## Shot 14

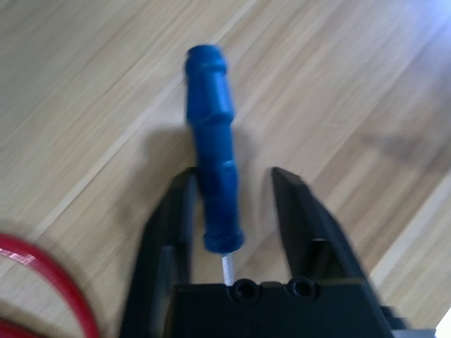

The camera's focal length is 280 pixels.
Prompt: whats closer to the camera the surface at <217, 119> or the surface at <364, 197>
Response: surface at <217, 119>

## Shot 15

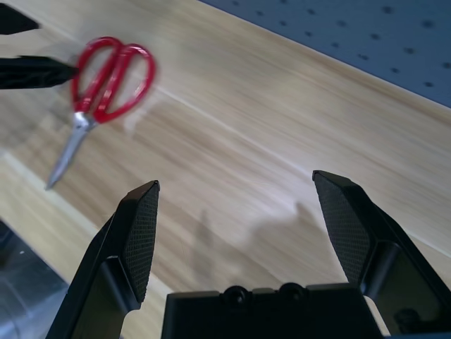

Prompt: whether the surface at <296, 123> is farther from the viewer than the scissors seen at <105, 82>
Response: no

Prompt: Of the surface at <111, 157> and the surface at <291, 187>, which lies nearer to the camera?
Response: surface at <291, 187>

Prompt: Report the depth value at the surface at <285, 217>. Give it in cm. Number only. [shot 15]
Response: 22.6

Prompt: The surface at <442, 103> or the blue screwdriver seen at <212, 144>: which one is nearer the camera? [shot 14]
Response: blue screwdriver seen at <212, 144>

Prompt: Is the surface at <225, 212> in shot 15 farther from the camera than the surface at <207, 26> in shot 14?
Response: yes

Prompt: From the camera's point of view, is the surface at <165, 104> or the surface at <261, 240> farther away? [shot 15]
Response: surface at <165, 104>

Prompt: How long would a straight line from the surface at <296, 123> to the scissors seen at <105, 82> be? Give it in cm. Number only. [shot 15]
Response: 19.3

